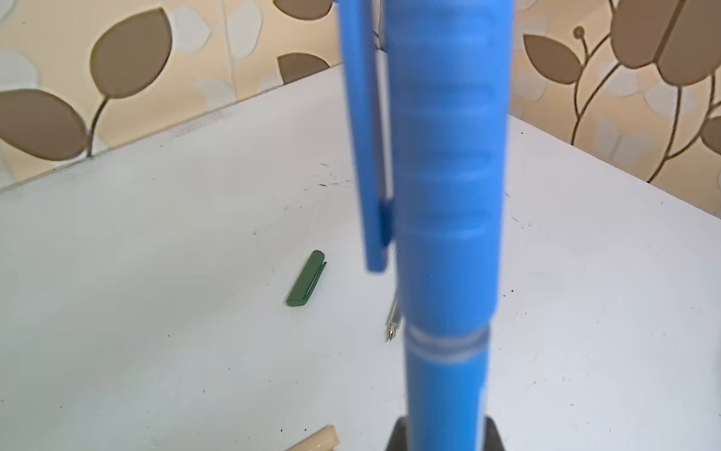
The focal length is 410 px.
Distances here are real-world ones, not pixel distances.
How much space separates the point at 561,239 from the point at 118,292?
0.439 m

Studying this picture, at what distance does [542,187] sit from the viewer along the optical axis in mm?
497

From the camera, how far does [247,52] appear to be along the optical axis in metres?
0.640

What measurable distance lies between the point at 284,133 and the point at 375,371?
34.8 cm

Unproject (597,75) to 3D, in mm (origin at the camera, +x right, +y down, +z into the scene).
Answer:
(360, -215, 552)

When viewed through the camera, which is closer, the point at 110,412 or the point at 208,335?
the point at 110,412

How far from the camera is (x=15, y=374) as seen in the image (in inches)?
14.44

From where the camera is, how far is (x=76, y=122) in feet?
1.803

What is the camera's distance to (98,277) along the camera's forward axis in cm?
42.6

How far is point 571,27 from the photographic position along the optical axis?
552 millimetres

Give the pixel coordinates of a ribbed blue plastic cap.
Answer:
(447,97)

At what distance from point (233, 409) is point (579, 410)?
0.270 m

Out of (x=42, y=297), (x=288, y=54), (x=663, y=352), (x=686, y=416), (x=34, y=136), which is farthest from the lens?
(x=288, y=54)

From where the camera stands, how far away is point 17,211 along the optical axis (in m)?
0.487

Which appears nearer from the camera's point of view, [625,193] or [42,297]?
[42,297]

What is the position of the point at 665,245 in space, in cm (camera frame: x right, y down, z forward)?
(36.2, 2.3, 42.1)

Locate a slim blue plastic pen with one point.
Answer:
(444, 400)

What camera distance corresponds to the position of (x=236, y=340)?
0.373 m

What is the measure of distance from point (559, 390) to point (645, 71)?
0.447 m
